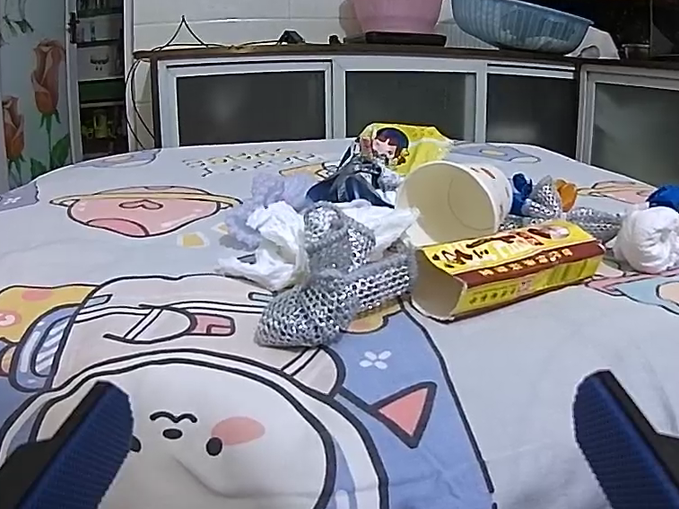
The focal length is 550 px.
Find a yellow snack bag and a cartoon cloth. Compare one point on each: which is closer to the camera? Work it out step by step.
Yellow snack bag: at (404, 147), depth ≈ 53.2 cm
Cartoon cloth: at (290, 487), depth ≈ 18.7 cm
Depths: 18.7 < 53.2
Answer: cartoon cloth
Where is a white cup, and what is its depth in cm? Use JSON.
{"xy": [459, 199], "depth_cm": 36.0}
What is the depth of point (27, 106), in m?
2.08
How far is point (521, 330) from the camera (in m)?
0.27
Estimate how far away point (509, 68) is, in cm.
170.0
